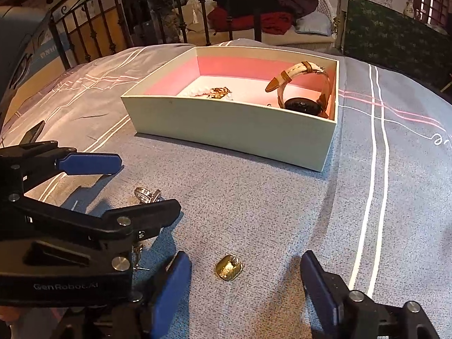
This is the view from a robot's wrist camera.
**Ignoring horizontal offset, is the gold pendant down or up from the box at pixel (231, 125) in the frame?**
down

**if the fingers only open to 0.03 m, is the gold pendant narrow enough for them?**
yes

